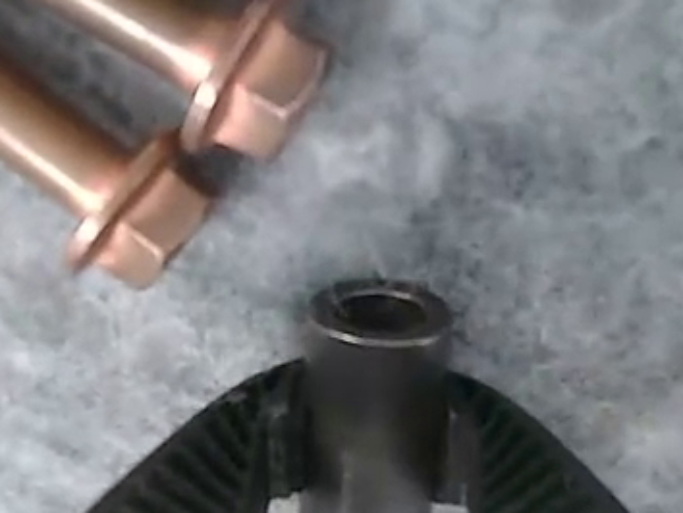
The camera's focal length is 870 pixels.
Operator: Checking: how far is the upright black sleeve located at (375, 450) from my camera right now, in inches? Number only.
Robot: 4.3
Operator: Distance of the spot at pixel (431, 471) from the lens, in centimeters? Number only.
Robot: 11.5
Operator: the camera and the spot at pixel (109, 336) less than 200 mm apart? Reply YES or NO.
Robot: YES.
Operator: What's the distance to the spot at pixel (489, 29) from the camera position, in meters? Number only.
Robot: 0.101
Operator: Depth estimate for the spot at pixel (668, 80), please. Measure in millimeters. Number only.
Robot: 101
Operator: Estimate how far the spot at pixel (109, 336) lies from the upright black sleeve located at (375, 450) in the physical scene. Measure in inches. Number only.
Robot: 1.6
